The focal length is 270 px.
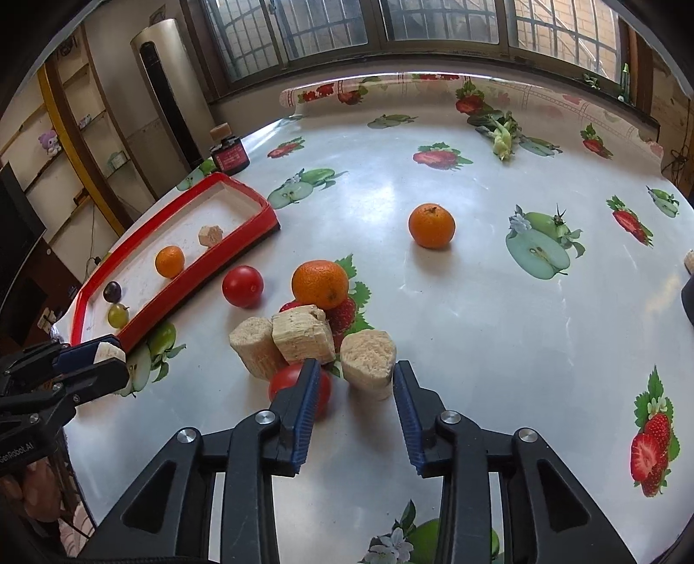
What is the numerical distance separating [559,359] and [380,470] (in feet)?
0.409

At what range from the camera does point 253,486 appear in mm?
49

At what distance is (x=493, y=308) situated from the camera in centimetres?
15.8

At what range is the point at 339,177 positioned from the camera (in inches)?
11.55

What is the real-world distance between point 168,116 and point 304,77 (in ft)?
3.298

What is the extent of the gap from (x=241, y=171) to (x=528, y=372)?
474 millimetres

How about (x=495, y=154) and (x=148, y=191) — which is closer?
(x=495, y=154)

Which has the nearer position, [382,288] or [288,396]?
[288,396]

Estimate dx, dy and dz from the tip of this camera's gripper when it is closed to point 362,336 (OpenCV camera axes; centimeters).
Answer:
(0.3, -1.8, 0.3)

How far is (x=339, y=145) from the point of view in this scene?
1.190 feet

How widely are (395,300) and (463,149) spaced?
266mm

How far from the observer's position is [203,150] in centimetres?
149.6

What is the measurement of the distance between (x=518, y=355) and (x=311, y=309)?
0.417ft

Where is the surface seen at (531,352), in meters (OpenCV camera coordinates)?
(0.108, 0.033, 0.134)

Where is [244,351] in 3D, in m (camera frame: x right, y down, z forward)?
(-0.060, 0.029, 0.136)

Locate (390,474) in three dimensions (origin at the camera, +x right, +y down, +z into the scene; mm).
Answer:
(18, 89, 113)

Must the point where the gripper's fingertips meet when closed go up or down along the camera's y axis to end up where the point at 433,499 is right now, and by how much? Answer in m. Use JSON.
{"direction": "down", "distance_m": 0.063}

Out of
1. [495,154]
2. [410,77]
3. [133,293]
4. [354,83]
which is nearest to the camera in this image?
[133,293]

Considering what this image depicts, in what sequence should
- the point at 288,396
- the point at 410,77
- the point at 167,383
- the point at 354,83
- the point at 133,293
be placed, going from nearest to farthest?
the point at 288,396 → the point at 167,383 → the point at 133,293 → the point at 410,77 → the point at 354,83

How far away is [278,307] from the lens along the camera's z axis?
0.191 meters

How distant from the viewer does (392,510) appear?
0.101 m

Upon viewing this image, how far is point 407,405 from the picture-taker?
9.0 centimetres

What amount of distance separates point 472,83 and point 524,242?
1.364ft

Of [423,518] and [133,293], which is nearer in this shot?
[423,518]

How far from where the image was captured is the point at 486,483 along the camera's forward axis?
4.9 centimetres

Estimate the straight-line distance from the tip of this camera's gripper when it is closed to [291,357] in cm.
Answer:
3.8

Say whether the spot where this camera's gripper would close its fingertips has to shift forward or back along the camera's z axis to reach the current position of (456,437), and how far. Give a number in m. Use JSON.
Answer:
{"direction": "back", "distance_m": 0.062}
